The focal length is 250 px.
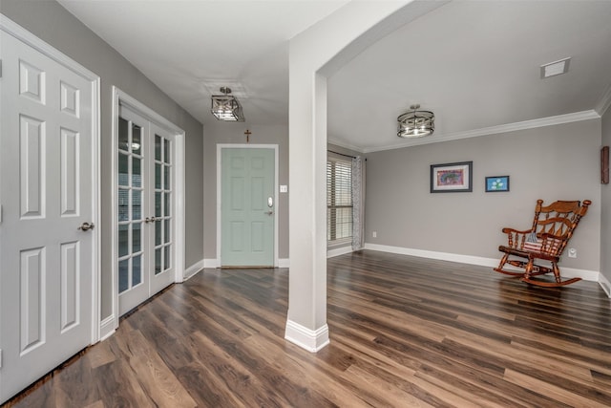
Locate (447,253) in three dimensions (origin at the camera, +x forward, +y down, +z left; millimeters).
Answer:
(4562, 918, -2622)

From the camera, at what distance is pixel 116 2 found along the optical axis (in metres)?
1.58

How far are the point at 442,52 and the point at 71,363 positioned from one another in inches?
139

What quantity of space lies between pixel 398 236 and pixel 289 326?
3.91 m

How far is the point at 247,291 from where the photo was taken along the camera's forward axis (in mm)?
2881

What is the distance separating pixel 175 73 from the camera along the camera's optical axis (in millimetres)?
2398

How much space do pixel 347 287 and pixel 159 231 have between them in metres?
2.37

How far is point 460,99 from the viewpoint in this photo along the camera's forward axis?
2975mm

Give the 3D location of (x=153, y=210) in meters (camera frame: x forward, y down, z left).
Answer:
(2.73, 0.07, 1.68)

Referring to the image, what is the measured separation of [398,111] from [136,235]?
3.49 meters

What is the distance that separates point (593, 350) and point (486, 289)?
51.0 inches

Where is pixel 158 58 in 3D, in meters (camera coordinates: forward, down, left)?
(2.18, -1.28, 1.30)

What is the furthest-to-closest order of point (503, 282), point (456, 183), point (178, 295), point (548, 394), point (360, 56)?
point (456, 183), point (503, 282), point (178, 295), point (360, 56), point (548, 394)

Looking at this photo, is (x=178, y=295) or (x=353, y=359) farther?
(x=178, y=295)

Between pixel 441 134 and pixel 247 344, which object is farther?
pixel 441 134

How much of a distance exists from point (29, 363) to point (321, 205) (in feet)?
6.42

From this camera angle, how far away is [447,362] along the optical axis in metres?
1.62

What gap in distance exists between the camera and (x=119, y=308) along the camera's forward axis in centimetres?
222

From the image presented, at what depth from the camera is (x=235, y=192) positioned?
13.0 feet

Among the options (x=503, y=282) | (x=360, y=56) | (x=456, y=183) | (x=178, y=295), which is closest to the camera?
(x=360, y=56)

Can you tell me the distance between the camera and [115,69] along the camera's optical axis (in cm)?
207

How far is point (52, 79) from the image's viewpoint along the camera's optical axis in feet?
5.07
